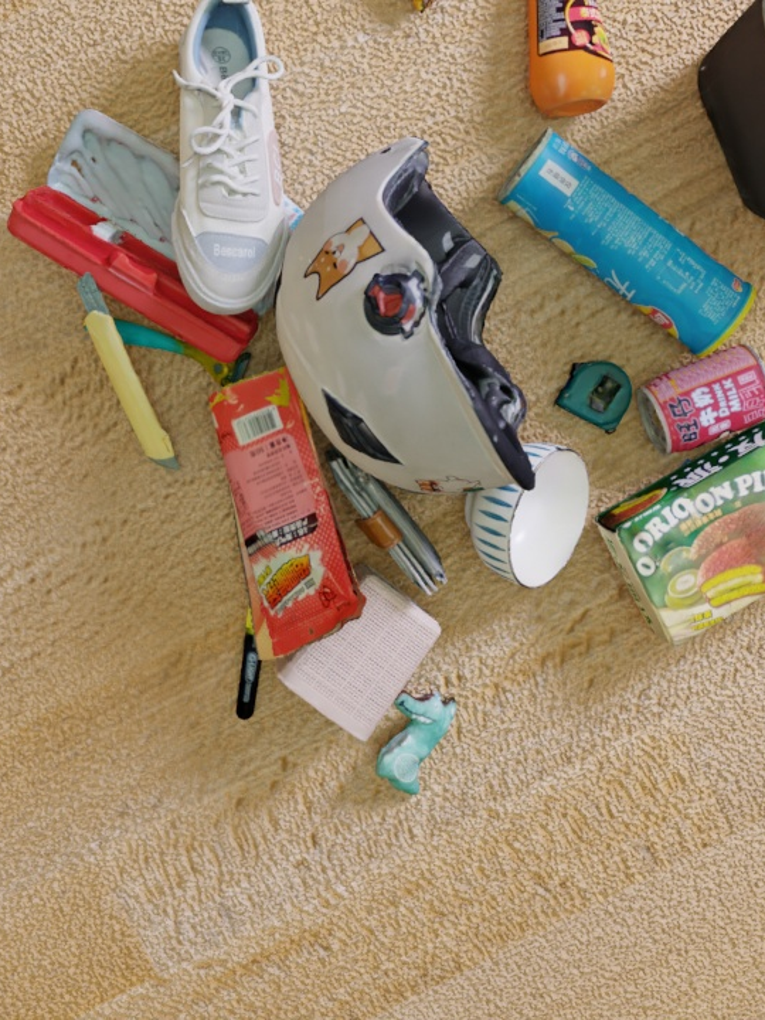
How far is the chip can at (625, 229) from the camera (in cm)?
103.0
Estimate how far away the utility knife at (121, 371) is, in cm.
100.6
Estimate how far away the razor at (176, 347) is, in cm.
103.4
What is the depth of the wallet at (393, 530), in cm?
102.8
